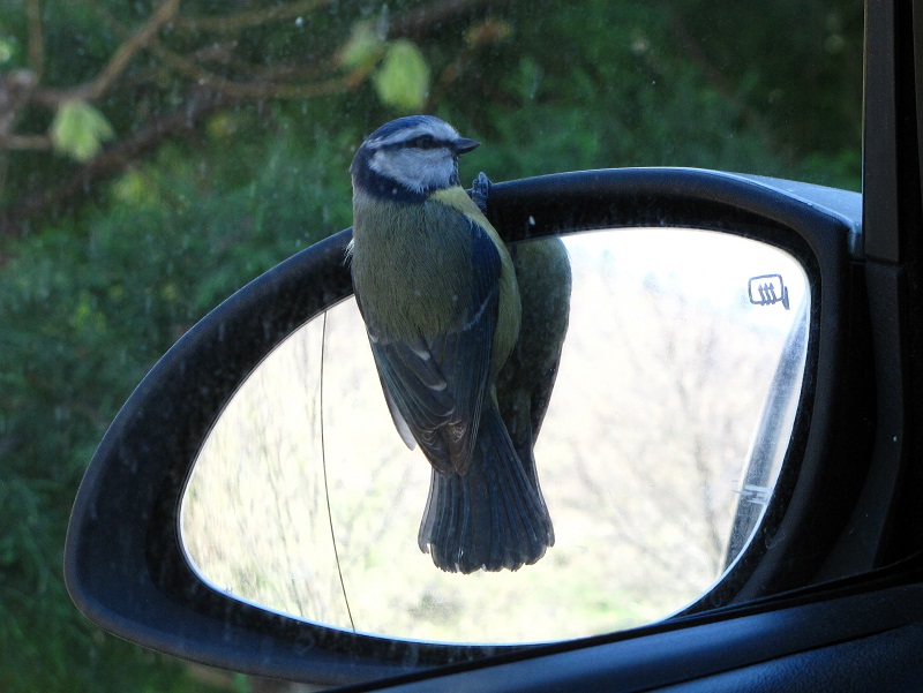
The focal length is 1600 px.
[INFO] the blue tit bird span (cm): 11.1
[INFO] camera range to the black mirror housing (cm): 43.3
[INFO] straight-line distance the blue tit bird seen at 445,340 to the black mirror housing seen at 319,278 (cm): 6.1
